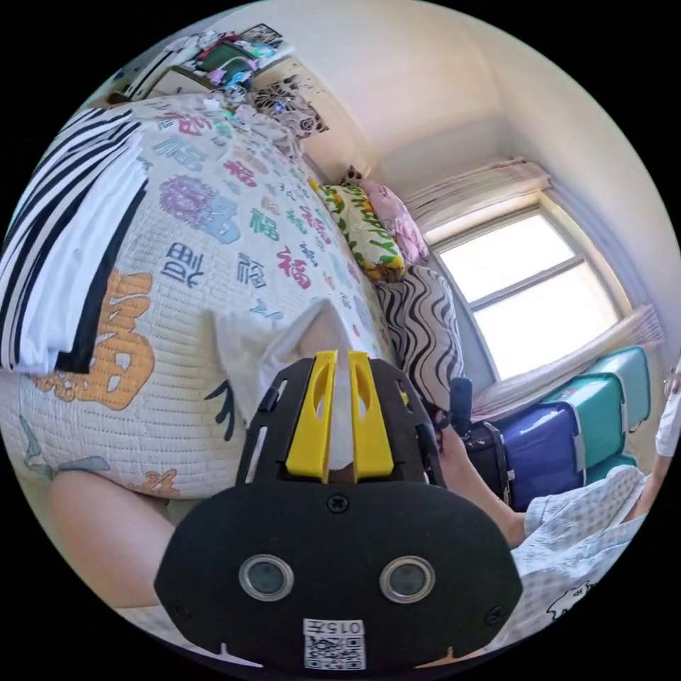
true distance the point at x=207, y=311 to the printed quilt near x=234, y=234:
19.3 centimetres.
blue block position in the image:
No blue block visible.
